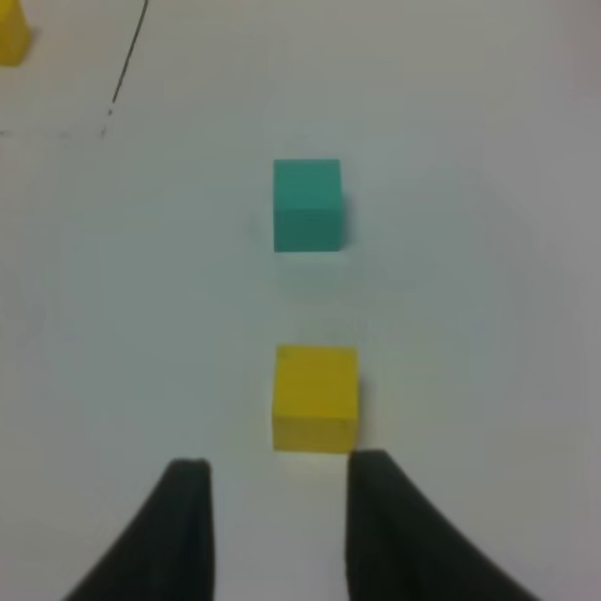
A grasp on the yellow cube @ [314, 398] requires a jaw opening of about 4 cm.
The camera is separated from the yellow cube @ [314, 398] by 34 cm.
